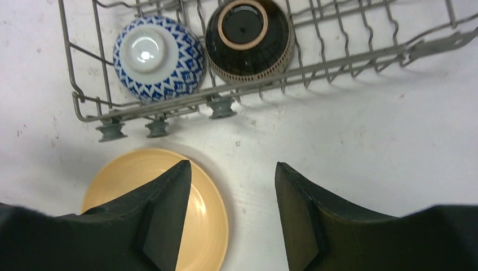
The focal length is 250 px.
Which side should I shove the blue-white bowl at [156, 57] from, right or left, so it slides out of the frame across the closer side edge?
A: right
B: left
A
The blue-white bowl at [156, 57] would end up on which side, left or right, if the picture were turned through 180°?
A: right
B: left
A
